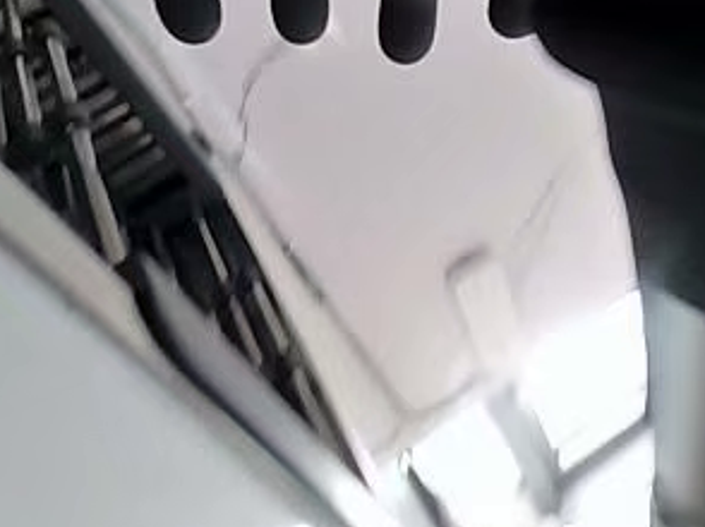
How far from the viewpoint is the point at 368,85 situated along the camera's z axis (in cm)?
74.1

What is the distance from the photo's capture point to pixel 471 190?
0.884 meters

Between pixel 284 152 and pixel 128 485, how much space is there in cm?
62.7

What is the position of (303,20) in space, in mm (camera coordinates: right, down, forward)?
(-12, -59, 176)

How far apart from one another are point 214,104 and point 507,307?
0.515 meters

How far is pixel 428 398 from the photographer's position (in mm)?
1109

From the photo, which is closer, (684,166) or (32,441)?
(684,166)

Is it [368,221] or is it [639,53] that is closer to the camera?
[639,53]

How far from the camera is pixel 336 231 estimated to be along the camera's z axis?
2.768 feet

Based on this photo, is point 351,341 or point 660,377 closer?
point 660,377

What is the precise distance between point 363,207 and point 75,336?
2.340 ft

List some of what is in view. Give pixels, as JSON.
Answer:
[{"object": "rack", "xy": [75, 154]}]

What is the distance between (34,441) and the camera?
137mm

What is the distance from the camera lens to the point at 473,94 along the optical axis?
798 millimetres

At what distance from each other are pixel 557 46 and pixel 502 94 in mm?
788

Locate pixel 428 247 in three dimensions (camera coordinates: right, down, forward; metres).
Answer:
(0.093, -0.020, 0.915)

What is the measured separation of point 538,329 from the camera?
111.6 centimetres

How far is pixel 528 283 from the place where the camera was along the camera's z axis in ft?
3.410
